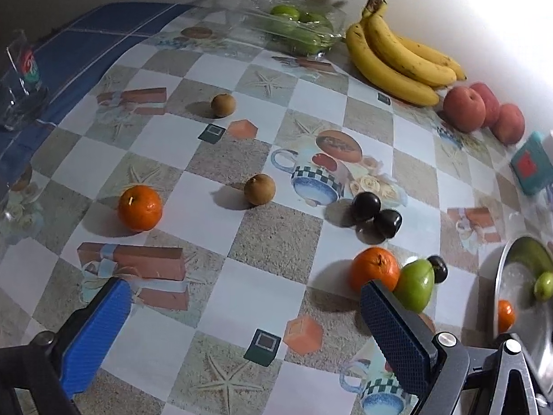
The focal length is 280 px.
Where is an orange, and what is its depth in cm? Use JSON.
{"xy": [139, 207], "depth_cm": 19.8}
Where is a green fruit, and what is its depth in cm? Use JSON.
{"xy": [413, 290], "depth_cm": 17.4}
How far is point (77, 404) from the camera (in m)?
0.14
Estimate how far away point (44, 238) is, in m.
0.20
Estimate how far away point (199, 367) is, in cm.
16.8
